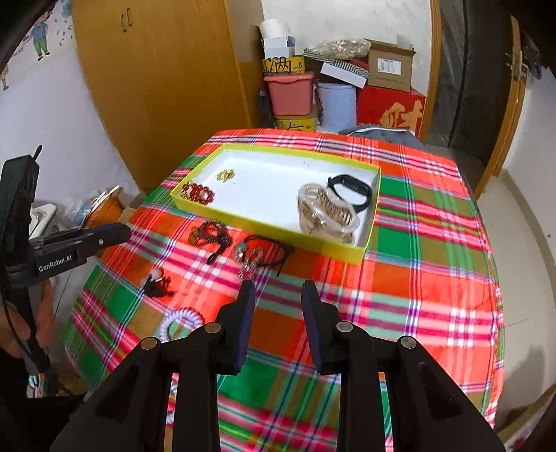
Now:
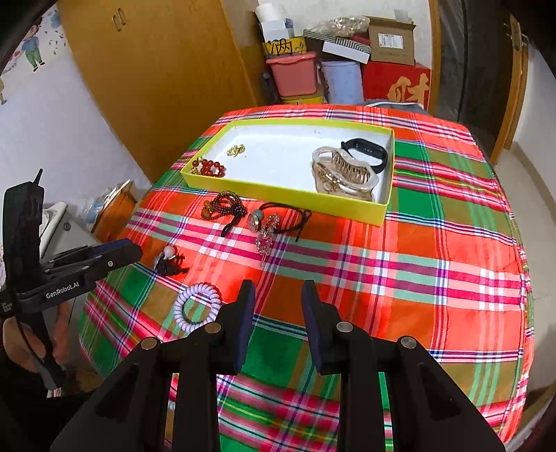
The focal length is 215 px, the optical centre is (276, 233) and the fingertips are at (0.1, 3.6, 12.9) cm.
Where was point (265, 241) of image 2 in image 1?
[248, 274]
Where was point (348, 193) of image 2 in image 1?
[329, 234]
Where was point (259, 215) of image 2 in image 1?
[244, 247]
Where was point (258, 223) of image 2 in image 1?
[242, 255]
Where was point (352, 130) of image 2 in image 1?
[340, 165]
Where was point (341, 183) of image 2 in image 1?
[323, 224]
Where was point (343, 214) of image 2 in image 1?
[323, 252]
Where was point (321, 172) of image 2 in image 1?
[305, 211]
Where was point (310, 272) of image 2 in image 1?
[289, 307]
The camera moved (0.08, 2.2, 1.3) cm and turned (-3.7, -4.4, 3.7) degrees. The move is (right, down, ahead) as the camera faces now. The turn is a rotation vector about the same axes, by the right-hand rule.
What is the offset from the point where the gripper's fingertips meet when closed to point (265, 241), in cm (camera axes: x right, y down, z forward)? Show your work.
Same point in image 1: (248, 274)
Lens distortion: small
Corrected for the turn = (248, 274) rotated by (3.7, 4.4, -3.7) degrees = (267, 261)
Disparity in y = 261 − 241 = 20 px
Pixels from centre = 261 − 233 = 28 px
Depth = (focal length × move down − pixels from centre × move ahead) ÷ disparity = (215 × 2.2 − 28 × 1.3) ÷ 20 = (473 − 36.4) ÷ 20 = 436.6 ÷ 20 = 21.8 cm
Right of the camera = (x − centre x) × depth ÷ focal length = (265 − 276) × 21.8 ÷ 215 = -1.1 cm
Down from the camera = (y − centre y) × depth ÷ focal length = (241 − 233) × 21.8 ÷ 215 = 0.8 cm
From the fingertips = (right, down, depth) − fingertips = (-1.1, 0.8, 21.8) − (0.1, 3.6, 12.9) = (-1.2, -2.8, 8.9) cm
If I closed now, would that point be between the fingertips? no
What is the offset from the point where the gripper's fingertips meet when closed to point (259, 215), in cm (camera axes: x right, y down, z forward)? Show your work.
Same point in image 1: (244, 247)
Lens distortion: small
Corrected for the turn = (244, 247) rotated by (3.7, 4.4, -3.7) degrees = (261, 235)
Disparity in y = 235 − 215 = 20 px
Pixels from centre = 235 − 233 = 2 px
Depth = (focal length × move down − pixels from centre × move ahead) ÷ disparity = (215 × 2.2 − 2 × 1.3) ÷ 20 = (473 − 2.6) ÷ 20 = 470.4 ÷ 20 = 23.5 cm
Right of the camera = (x − centre x) × depth ÷ focal length = (259 − 276) × 23.5 ÷ 215 = -1.9 cm
Down from the camera = (y − centre y) × depth ÷ focal length = (215 − 233) × 23.5 ÷ 215 = -2.0 cm
From the fingertips = (right, down, depth) − fingertips = (-1.9, -2.0, 23.5) − (0.1, 3.6, 12.9) = (-2.0, -5.6, 10.6) cm
If I closed now, would that point be between the fingertips? no
